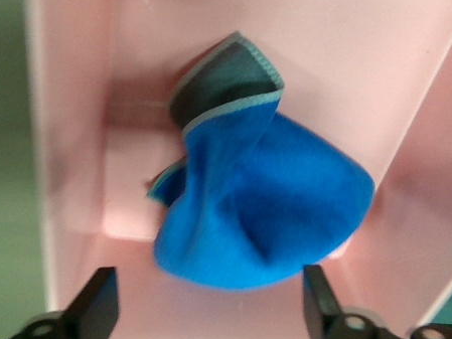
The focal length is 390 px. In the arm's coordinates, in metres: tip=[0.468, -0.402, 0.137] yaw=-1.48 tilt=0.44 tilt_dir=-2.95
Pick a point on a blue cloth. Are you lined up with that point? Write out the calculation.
Blue cloth: at (262, 198)
Going straight down, the gripper lands at: (210, 178)
Error right in the image ~ 0.031 m
Error up in the image ~ -0.028 m
Image right, in the arm's axes = (cos(yaw), sin(yaw)) = (cos(-1.48), sin(-1.48)) = (0.091, -0.996)
Image up, in the arm's axes = (-sin(yaw), cos(yaw)) = (0.996, 0.091)
Move = error right * image right + error up * image up = 0.031 * (0.091, -0.996) + (-0.028) * (0.996, 0.091) = (-0.025, -0.033) m
New position = tip + move = (0.468, -0.402) + (-0.025, -0.033) = (0.443, -0.435) m
Distance to move = sqrt((-0.025)**2 + (-0.033)**2) = 0.041 m
Lined up (within 0.02 m)? 0.041 >= 0.02, so no
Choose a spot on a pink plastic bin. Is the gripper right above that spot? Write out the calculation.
Pink plastic bin: at (401, 8)
Going straight down, the gripper lands at: (210, 178)
Error right in the image ~ 0.121 m
Error up in the image ~ 0.076 m
Image right, in the arm's axes = (cos(yaw), sin(yaw)) = (cos(-1.48), sin(-1.48)) = (0.091, -0.996)
Image up, in the arm's axes = (-sin(yaw), cos(yaw)) = (0.996, 0.091)
Move = error right * image right + error up * image up = 0.121 * (0.091, -0.996) + 0.076 * (0.996, 0.091) = (0.087, -0.114) m
New position = tip + move = (0.468, -0.402) + (0.087, -0.114) = (0.555, -0.516) m
Distance to move = sqrt(0.087**2 + (-0.114)**2) = 0.143 m
Lined up (within 0.02 m)? 0.143 >= 0.02, so no
